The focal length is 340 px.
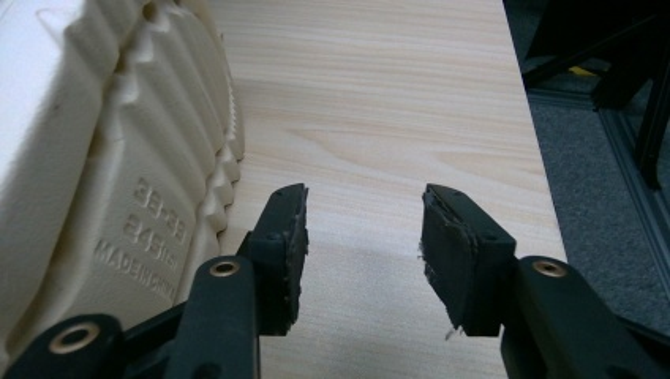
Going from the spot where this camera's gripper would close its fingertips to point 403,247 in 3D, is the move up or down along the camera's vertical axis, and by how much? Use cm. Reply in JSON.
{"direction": "down", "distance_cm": 2.0}

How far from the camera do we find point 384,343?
134 millimetres

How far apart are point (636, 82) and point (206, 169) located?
1.519 meters

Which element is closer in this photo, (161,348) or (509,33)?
(161,348)

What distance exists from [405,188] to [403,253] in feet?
0.123

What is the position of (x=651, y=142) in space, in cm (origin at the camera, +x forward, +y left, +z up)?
(103.6, -96.3, 14.1)

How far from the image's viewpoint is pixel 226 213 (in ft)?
0.557

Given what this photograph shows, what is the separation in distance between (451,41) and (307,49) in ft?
0.364

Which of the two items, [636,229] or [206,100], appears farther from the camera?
[636,229]

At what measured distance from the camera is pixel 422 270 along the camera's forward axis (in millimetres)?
151

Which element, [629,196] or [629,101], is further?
[629,101]

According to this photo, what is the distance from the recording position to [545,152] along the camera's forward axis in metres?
1.111

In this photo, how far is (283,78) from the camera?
23.7cm

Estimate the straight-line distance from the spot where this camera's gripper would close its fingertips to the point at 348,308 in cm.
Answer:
5.2

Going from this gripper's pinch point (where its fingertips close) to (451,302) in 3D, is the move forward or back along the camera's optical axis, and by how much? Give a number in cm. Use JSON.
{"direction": "back", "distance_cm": 3.2}

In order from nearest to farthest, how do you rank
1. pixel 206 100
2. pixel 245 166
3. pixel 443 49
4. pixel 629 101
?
pixel 206 100
pixel 245 166
pixel 443 49
pixel 629 101

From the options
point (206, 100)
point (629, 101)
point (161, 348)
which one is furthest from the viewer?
point (629, 101)

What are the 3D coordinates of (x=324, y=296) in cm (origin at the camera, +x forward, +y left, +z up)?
(14.5, 0.4, -4.5)

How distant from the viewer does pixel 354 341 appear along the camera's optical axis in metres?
0.134

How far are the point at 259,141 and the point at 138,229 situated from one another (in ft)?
0.375

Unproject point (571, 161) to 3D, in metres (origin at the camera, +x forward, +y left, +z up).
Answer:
(1.085, -0.754, 0.087)

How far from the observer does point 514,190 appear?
17.8cm

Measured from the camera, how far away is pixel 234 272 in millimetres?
66

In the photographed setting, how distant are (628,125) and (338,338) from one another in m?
1.482

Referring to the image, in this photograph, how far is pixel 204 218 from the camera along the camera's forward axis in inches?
5.54

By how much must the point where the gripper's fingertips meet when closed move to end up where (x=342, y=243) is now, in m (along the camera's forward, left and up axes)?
(0.047, 0.005, -0.019)

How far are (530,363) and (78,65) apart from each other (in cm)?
10.9
